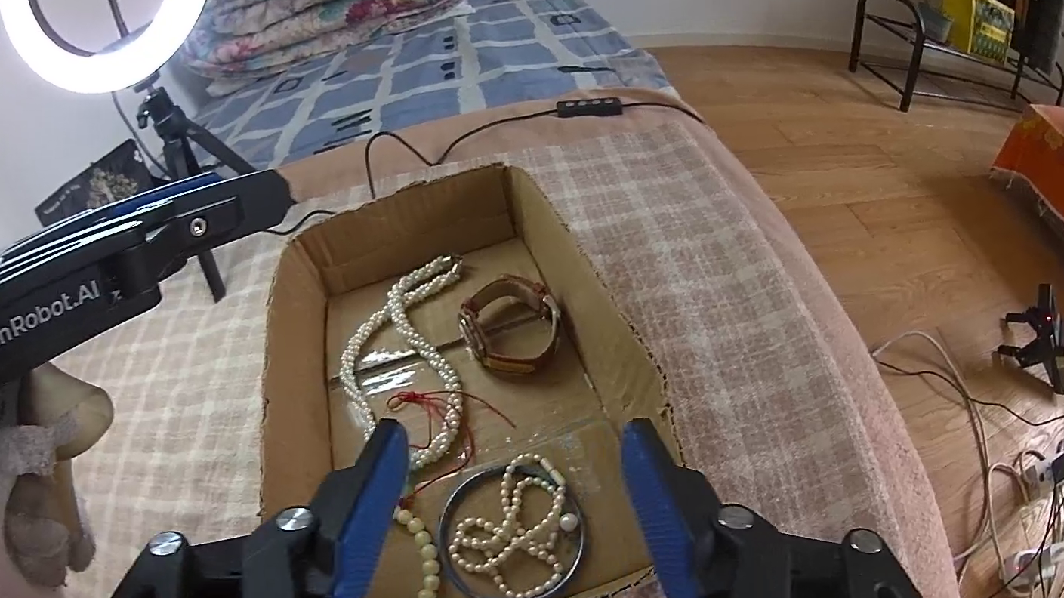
> Camera distance of the black tripod located at x=177, y=131?
31.6 centimeters
> Ignore everything else; how wide is the wristwatch?
5.7 centimeters
> Between the wristwatch and the cardboard box located at x=492, y=216, what's closest to the camera?
the wristwatch
